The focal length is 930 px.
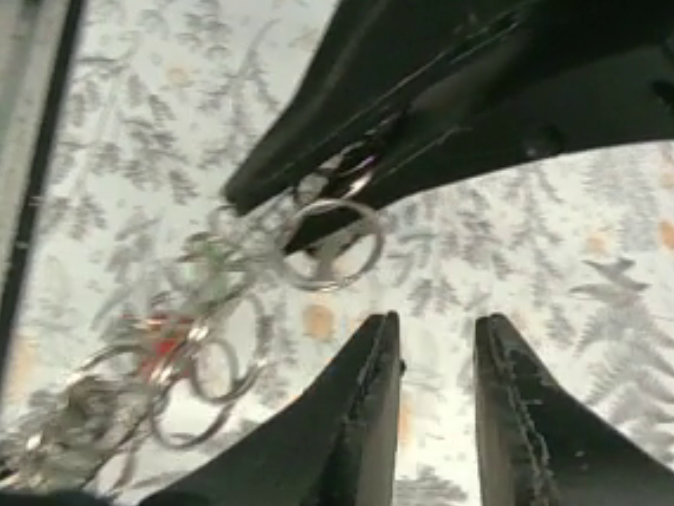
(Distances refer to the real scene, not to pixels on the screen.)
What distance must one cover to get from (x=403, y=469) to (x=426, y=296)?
0.097 m

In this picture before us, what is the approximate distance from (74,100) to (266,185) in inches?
10.73

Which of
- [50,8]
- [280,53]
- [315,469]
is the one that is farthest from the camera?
[280,53]

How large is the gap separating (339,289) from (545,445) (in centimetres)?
40.3

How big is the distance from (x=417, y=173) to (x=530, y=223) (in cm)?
40.6

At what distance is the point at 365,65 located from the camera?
0.177m

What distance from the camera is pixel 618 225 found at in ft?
2.042

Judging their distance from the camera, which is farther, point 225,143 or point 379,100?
point 225,143

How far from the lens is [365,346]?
12.6 centimetres

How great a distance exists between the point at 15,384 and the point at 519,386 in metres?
0.331

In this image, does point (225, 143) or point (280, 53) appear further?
point (280, 53)

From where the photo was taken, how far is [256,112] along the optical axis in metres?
0.499

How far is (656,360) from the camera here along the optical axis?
0.600 meters

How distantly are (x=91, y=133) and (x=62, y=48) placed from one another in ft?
0.146

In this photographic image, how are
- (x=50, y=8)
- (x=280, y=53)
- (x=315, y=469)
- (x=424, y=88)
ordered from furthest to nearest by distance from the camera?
1. (x=280, y=53)
2. (x=50, y=8)
3. (x=424, y=88)
4. (x=315, y=469)

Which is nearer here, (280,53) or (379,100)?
(379,100)

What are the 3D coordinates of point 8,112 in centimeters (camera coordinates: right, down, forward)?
(-14.6, -6.4, 43.2)

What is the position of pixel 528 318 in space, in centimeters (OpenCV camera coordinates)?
(11.6, 3.9, 55.4)

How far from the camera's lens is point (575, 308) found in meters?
0.577

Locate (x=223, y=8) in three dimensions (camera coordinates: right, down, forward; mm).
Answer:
(-61, -133, 509)

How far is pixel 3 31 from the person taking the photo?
0.442 meters

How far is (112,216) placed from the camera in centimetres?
44.2

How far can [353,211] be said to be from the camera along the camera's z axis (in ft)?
0.661
